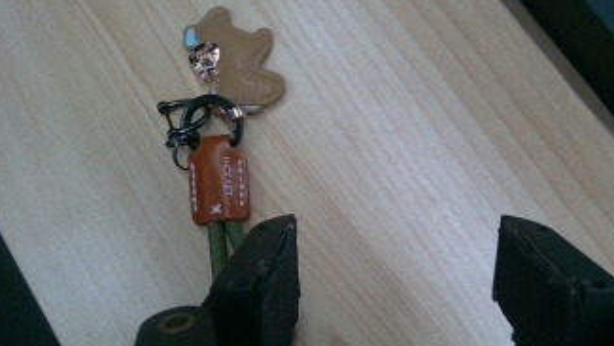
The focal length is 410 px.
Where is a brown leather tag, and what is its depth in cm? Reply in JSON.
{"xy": [216, 161], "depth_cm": 17.7}
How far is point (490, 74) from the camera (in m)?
0.20
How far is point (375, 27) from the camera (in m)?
0.20
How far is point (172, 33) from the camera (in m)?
0.20
